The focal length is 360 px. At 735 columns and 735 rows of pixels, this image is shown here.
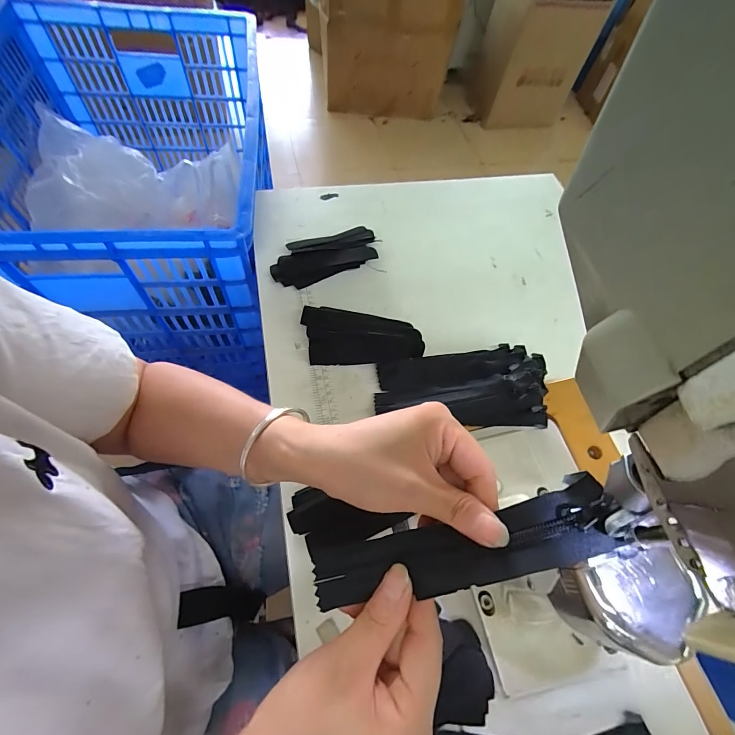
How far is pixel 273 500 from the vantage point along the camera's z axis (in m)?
0.493

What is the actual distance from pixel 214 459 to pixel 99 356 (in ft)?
0.374

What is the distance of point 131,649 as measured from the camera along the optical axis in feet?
0.788

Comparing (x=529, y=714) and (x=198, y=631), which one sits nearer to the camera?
(x=529, y=714)

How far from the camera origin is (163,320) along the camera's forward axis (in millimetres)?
591

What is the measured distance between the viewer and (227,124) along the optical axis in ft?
2.896

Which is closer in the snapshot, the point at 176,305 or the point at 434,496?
the point at 434,496

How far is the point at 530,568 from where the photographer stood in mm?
183

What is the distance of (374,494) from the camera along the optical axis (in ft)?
0.674

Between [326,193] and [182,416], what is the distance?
41.8 centimetres

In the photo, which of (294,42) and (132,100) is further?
(294,42)

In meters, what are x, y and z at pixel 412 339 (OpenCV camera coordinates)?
(0.053, -0.033, 0.429)

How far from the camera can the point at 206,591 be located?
37.7cm

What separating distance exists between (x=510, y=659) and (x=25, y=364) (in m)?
0.399

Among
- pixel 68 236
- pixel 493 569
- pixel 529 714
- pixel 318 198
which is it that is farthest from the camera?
pixel 318 198

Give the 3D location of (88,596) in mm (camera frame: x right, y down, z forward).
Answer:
(-166, 136, 217)

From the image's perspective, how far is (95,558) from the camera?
219 mm

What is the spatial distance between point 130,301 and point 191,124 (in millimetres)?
601

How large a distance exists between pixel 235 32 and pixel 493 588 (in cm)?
101.6

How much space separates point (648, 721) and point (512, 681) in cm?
10.0

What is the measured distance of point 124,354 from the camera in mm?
293

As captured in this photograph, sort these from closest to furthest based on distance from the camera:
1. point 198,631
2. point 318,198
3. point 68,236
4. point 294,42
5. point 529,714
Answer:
1. point 529,714
2. point 198,631
3. point 68,236
4. point 318,198
5. point 294,42

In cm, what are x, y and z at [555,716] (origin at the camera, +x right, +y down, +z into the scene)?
(14.5, 26.9, 28.0)
